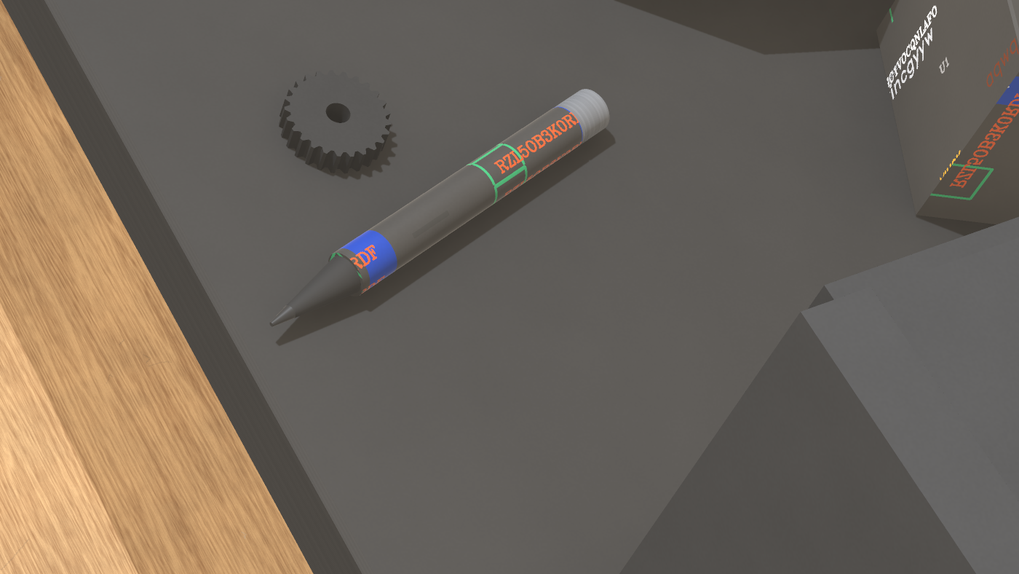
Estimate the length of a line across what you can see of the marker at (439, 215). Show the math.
Actual size ≈ 1.3 cm
Endpoints: (424, 193), (450, 232)
Size in the image = √((450 - 424)² + (232 - 193)²) = 47 px
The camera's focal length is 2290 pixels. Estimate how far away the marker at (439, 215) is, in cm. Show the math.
Depth = focal length · actual size / size in the image = 2290 · 1.3 / 47 = 63.3 cm
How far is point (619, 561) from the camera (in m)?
0.587
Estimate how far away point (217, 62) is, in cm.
64.2
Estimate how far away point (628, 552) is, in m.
0.589
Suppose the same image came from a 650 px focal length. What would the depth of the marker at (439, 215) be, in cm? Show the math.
Depth = focal length · actual size / size in the image = 650 · 1.3 / 47 = 18.0 cm
